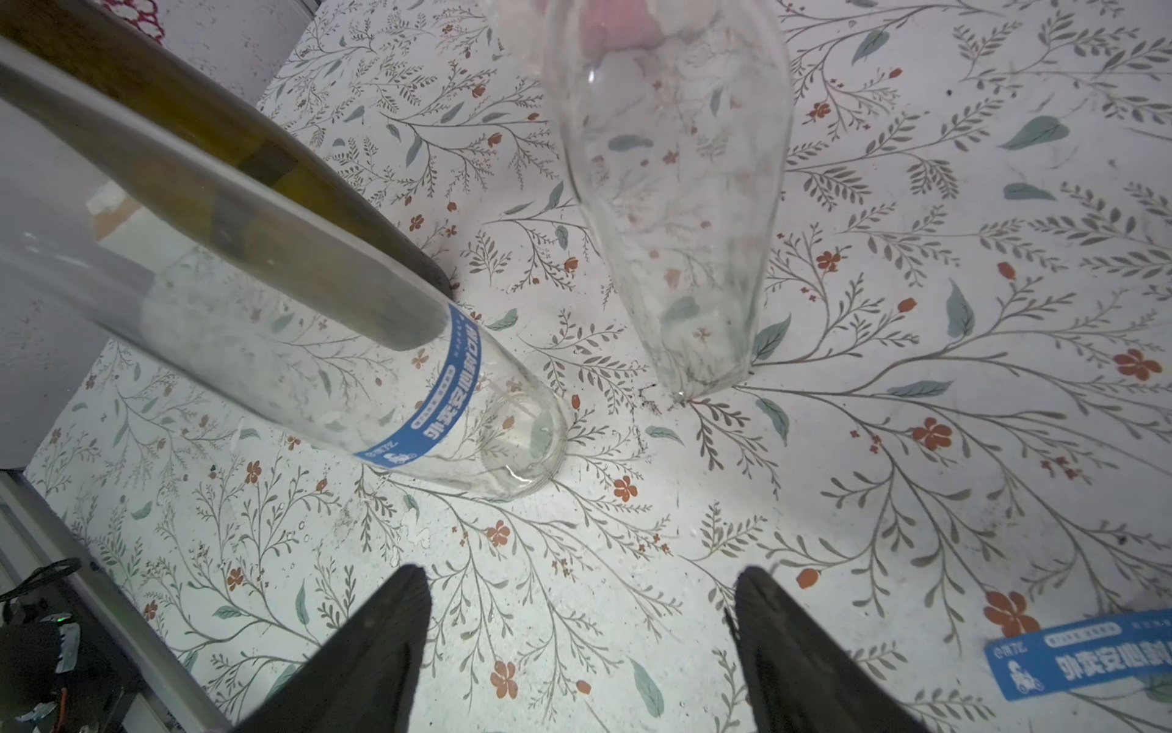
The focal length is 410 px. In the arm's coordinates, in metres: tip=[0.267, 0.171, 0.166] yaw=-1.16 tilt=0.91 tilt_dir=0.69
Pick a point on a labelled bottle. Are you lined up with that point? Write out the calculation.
Labelled bottle: pixel (124, 54)
Going straight down, the gripper lands at: (675, 566)
Error right in the picture ≈ -0.184 m
Error up in the picture ≈ 0.184 m
Picture right, in the arm's axes = (cos(yaw), sin(yaw)) = (cos(-1.16), sin(-1.16)) = (0.399, -0.917)
Picture up, in the arm's axes = (-sin(yaw), cos(yaw)) = (0.917, 0.399)
Move = error right × picture right + error up × picture up = -0.184 × (0.399, -0.917) + 0.184 × (0.917, 0.399) = (0.095, 0.242) m
Target = tip + move = (0.267, 0.171) + (0.095, 0.242) = (0.362, 0.413) m
Distance to move = √(0.095² + 0.242²) = 0.260 m
Lined up (within 0.02 m)? 0.260 ≥ 0.02, so no
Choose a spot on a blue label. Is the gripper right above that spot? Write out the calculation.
Blue label: pixel (445, 403)
Going straight down, the gripper lands at: (675, 566)
Error right in the picture ≈ -0.068 m
Error up in the picture ≈ 0.058 m
Picture right, in the arm's axes = (cos(yaw), sin(yaw)) = (cos(-1.16), sin(-1.16)) = (0.399, -0.917)
Picture up, in the arm's axes = (-sin(yaw), cos(yaw)) = (0.917, 0.399)
Move = error right × picture right + error up × picture up = -0.068 × (0.399, -0.917) + 0.058 × (0.917, 0.399) = (0.026, 0.085) m
Target = tip + move = (0.267, 0.171) + (0.026, 0.085) = (0.293, 0.256) m
Distance to move = √(0.026² + 0.085²) = 0.089 m
Lined up (within 0.02 m)? 0.089 ≥ 0.02, so no
